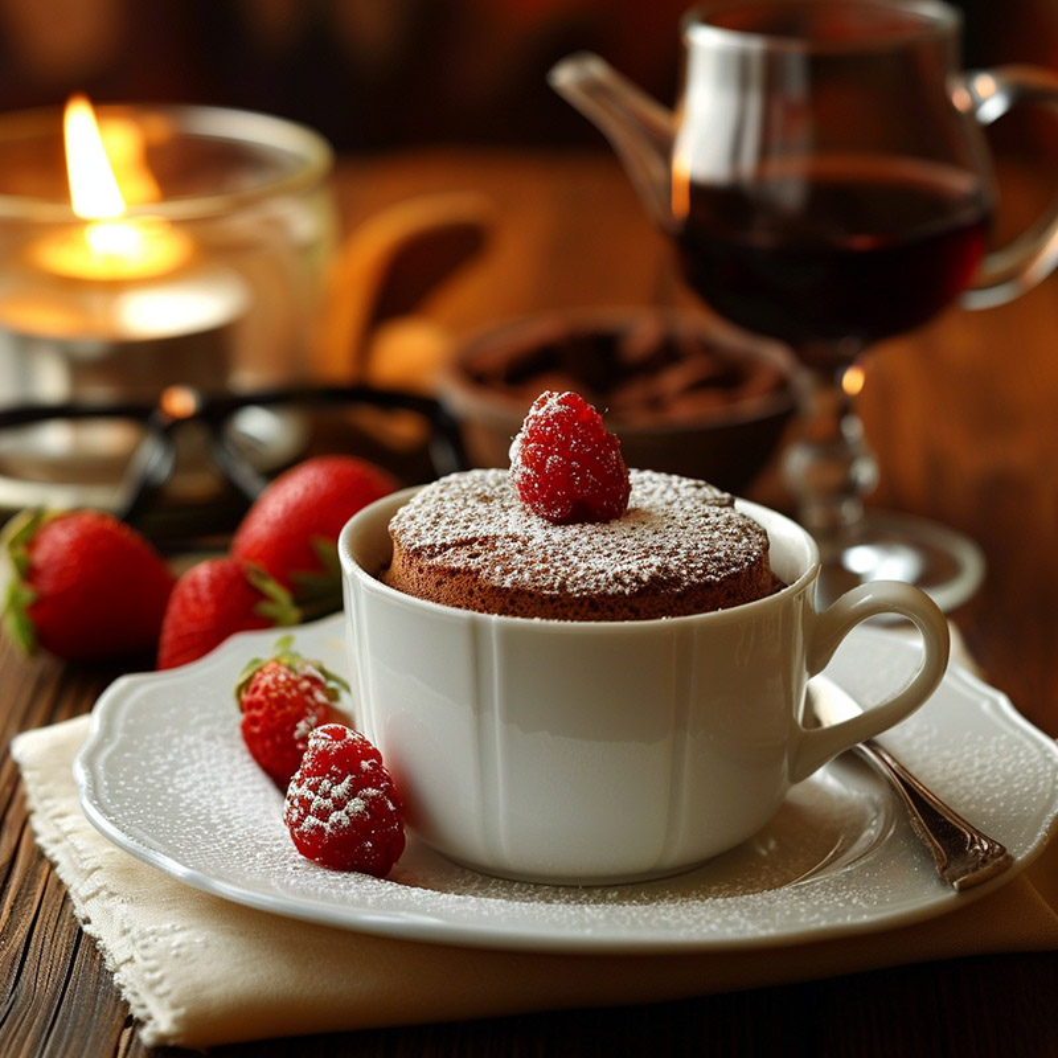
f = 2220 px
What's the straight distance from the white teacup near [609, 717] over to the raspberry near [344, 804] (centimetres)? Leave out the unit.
5.0
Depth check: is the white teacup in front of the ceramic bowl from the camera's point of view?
Yes.
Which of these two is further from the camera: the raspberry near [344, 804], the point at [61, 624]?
point at [61, 624]
